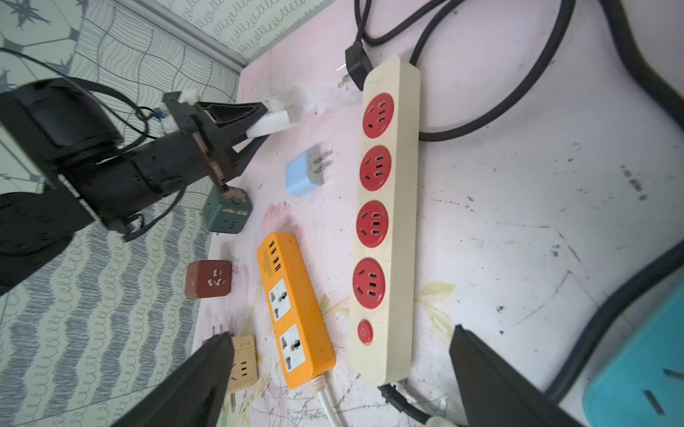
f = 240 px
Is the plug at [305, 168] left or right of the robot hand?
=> left
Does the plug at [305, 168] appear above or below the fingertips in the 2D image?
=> above
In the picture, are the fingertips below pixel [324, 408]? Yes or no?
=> no
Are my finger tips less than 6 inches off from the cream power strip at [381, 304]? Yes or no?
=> yes
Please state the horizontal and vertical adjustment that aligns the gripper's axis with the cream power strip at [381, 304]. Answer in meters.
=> right 0.032 meters / down 0.056 meters
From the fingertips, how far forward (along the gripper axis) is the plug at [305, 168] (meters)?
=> 0.218 meters
